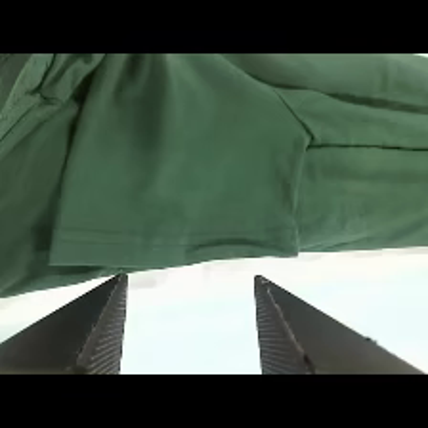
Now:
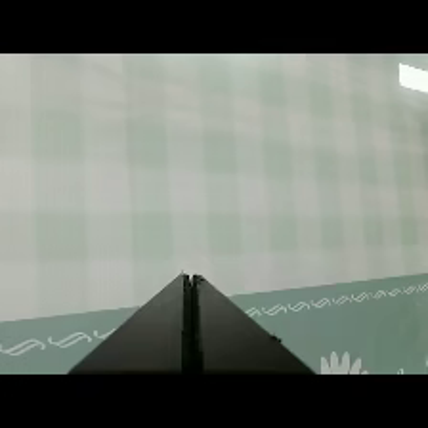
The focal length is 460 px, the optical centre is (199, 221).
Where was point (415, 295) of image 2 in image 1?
out of view
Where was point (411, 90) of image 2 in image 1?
out of view
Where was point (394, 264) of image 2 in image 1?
out of view
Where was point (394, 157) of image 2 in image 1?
out of view
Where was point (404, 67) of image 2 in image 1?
out of view
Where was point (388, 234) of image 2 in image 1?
out of view
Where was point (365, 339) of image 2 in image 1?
out of view
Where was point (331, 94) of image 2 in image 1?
out of view
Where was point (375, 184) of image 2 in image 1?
out of view
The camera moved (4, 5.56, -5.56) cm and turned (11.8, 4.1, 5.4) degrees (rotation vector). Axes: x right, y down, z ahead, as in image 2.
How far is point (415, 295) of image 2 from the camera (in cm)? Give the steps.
Same point in image 1: out of view, so can't triangulate
Depth ≈ 59.8 cm
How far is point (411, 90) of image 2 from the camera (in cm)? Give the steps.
Same point in image 1: out of view, so can't triangulate
Depth ≈ 64.3 cm
